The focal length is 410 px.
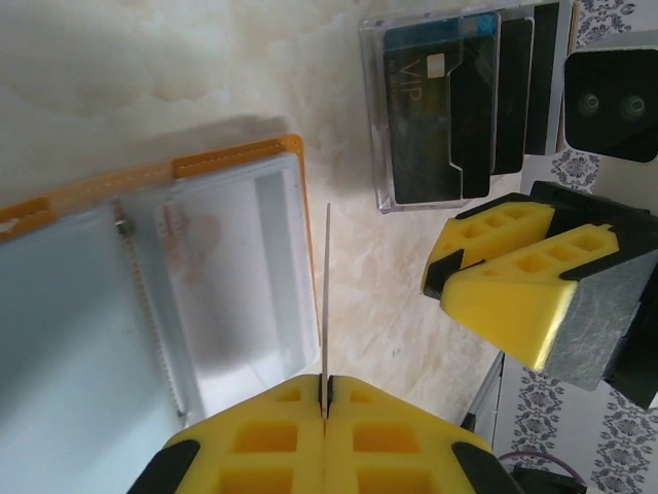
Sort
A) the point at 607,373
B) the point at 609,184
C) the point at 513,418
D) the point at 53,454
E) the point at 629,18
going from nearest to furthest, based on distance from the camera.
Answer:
the point at 53,454 < the point at 607,373 < the point at 609,184 < the point at 629,18 < the point at 513,418

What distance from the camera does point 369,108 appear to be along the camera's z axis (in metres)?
0.22

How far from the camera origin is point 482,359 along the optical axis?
1.927ft

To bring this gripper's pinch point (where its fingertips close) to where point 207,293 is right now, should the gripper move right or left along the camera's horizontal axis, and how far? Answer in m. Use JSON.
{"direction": "left", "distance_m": 0.038}

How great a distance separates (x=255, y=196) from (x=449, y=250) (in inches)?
3.08

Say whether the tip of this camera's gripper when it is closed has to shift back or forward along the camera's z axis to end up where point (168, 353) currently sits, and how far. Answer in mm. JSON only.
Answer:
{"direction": "forward", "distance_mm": 31}

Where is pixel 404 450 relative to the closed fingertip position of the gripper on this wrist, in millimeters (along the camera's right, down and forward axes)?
(14, 1, -23)

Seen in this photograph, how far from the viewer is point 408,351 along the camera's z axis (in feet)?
1.08

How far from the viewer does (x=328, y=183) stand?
20.1 cm

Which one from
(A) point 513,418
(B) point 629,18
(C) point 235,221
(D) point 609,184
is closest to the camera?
(C) point 235,221

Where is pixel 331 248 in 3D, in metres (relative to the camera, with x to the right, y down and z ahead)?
(0.005, -0.001, 0.212)

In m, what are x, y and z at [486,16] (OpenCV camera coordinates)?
(0.079, -0.113, 0.193)

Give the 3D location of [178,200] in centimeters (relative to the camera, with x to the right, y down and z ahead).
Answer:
(-4.1, -1.4, 11.6)

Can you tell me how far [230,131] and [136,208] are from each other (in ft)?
0.16

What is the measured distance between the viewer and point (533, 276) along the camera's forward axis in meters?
0.13

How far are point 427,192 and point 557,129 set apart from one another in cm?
9.5

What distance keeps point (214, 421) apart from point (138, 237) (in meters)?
0.06

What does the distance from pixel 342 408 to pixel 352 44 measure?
0.18m

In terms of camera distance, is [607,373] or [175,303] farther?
[607,373]

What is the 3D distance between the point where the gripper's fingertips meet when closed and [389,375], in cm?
22.5

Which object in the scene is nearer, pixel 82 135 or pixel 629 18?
pixel 82 135

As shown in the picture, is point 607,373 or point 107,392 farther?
point 607,373

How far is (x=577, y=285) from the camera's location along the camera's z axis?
0.13 meters

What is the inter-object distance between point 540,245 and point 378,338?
0.494 feet

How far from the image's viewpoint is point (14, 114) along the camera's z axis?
3.67 inches

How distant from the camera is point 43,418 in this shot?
9.6cm

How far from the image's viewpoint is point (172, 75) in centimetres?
12.4
